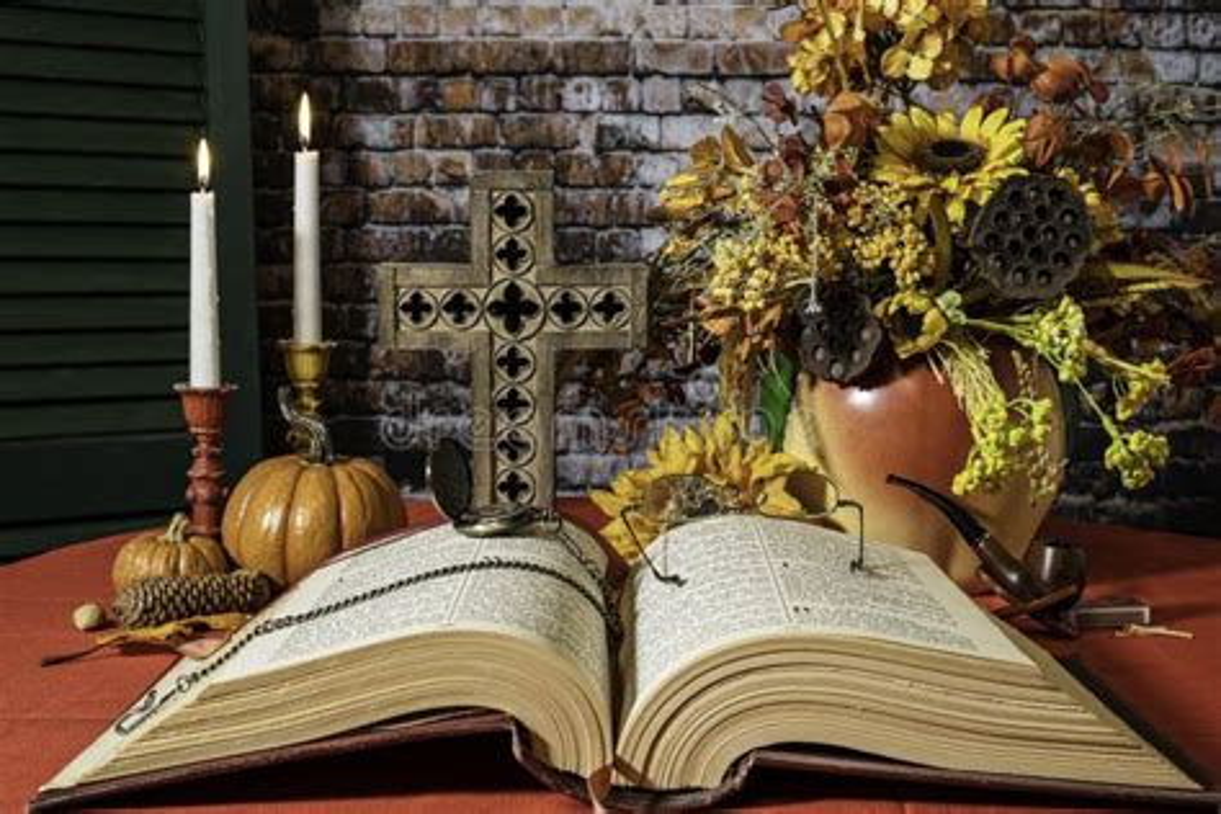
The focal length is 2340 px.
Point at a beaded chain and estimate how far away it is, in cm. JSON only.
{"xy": [372, 593], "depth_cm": 132.0}
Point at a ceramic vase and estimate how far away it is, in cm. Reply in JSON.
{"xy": [920, 454], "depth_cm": 158.5}
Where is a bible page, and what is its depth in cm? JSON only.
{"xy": [792, 598], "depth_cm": 126.8}
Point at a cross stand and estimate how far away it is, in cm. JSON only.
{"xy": [511, 325], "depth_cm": 161.9}
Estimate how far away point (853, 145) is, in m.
1.599
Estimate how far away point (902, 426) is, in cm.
158.5
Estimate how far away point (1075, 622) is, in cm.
153.0
